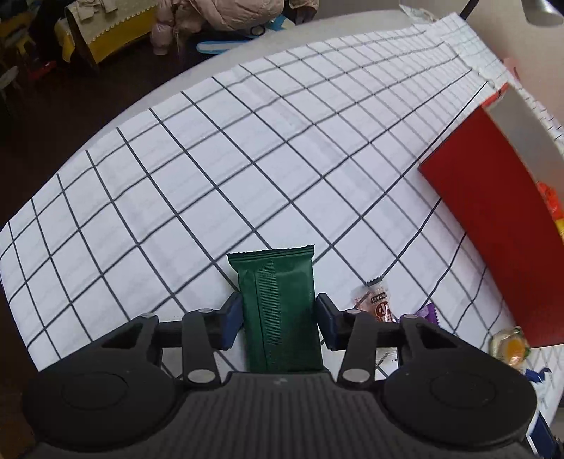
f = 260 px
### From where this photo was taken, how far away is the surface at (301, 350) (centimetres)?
14.5 cm

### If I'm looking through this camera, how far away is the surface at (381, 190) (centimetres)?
22.7 cm

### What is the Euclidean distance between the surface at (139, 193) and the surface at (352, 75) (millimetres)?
286 mm

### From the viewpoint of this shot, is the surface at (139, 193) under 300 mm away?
yes

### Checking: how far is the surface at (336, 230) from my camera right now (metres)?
0.206 m

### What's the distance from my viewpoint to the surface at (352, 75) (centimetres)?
28.6 cm

